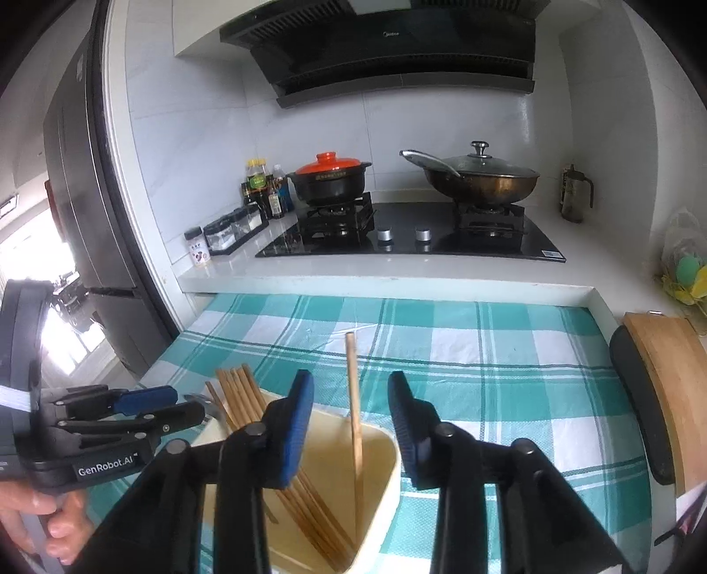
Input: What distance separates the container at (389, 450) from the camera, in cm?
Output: I'd say 17.4 centimeters.
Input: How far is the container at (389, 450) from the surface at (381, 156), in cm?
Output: Around 96.3 centimeters, point to point.
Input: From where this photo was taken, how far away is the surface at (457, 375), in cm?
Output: It's 35.5 centimeters away.
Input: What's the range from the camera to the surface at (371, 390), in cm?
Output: I'd estimate 36.1 centimeters.
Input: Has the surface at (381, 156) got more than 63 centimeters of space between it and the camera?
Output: Yes
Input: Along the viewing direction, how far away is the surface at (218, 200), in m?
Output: Close to 0.820 meters.
